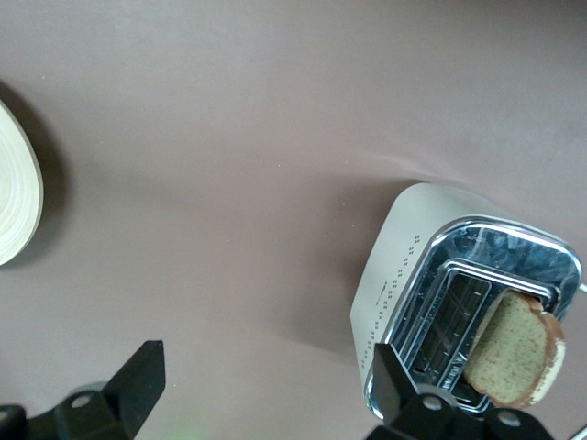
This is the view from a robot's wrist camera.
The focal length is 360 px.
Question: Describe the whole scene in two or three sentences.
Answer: A white toaster with a shiny metal top sits at the lower right, with a slice of bread sticking out of one of its slots. Part of a round, pale object shows at the left edge, and the black gripper fingers reach in from the bottom. The rest of the surface is mostly empty.

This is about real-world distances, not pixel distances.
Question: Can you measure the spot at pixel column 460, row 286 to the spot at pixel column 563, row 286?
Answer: 3.4 inches

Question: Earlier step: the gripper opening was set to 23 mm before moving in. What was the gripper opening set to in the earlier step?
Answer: The gripper opening was set to 23 mm.

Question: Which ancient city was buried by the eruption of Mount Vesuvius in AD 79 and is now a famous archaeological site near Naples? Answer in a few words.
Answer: Pompeii

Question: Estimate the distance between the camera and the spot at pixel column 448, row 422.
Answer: 3.8 inches

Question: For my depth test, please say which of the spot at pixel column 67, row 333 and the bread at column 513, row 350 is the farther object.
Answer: The spot at pixel column 67, row 333

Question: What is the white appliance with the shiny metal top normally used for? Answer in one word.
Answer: Toasting

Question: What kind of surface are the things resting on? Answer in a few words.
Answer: A plain, light greyish surface

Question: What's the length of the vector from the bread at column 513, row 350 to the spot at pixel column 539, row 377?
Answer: 1.2 inches

